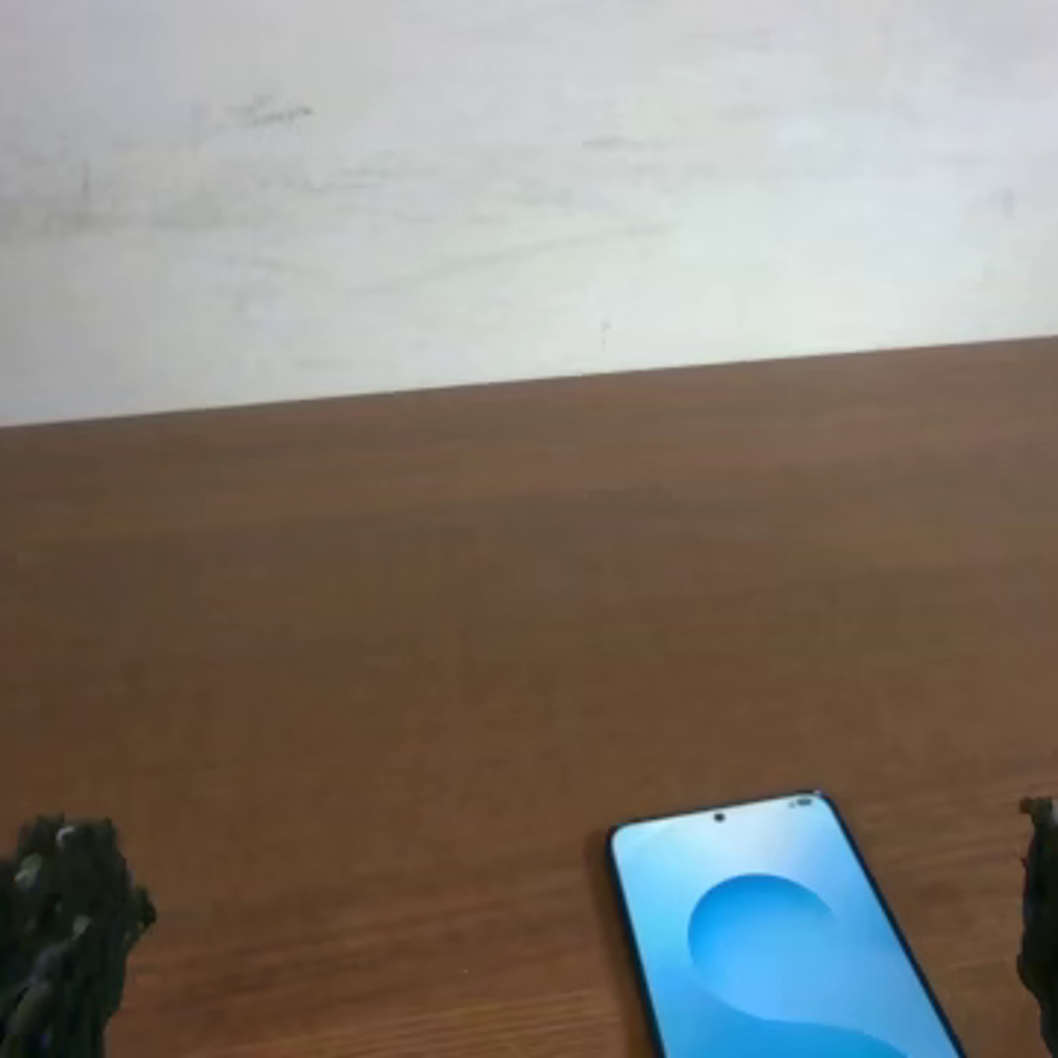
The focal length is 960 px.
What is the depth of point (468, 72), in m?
0.530
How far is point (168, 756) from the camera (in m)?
0.347
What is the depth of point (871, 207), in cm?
60.6
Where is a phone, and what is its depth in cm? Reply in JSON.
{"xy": [780, 974], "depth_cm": 26.7}
